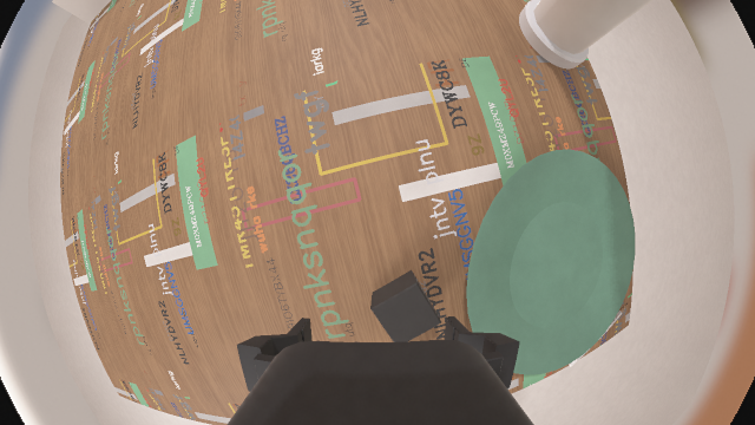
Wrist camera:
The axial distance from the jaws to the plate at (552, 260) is 6.6 cm.
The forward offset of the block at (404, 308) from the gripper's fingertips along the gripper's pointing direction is 3.6 cm.
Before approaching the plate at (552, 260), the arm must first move 16.4 cm right and 2.5 cm up.
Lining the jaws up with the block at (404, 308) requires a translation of 1.8 cm right and 0.3 cm up.
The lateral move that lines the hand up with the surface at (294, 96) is 7.4 cm left.
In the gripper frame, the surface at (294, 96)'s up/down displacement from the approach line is 17.3 cm up.
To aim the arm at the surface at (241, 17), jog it 15.5 cm left and 29.2 cm up.
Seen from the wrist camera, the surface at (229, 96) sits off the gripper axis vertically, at 18.4 cm up.
